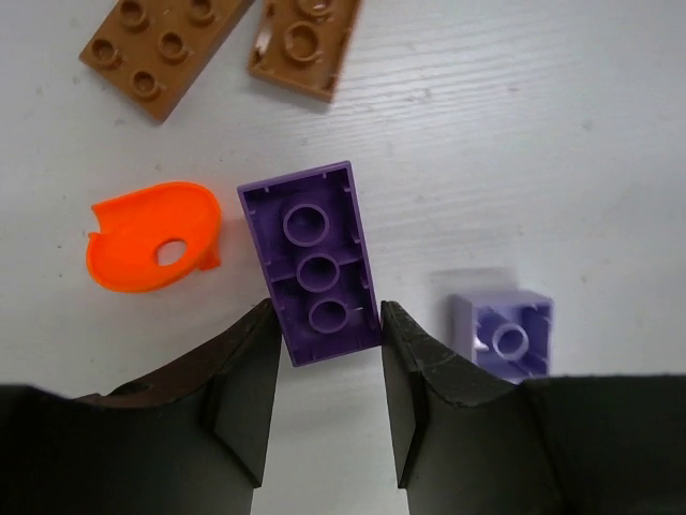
Need depth of the point at (5,334) from the camera. In centimeters, please. A rough figure will do.
16 cm.
Would you say the point at (119,239) lies more than 40 cm from where the camera is? (yes/no)
no
depth of the point at (415,53)
In centimeters, please. A rough figure will do.
16 cm, roughly.
From this vantage point, how far off is the point at (160,184)? In centimeters, please. A rough figure will do.
Looks like 15 cm.
The point at (292,248) further away than the point at (217,147)? (yes/no)
no
The point at (11,205) is how far from the camera? In centimeters, please. A rough figure will do.
15 cm.
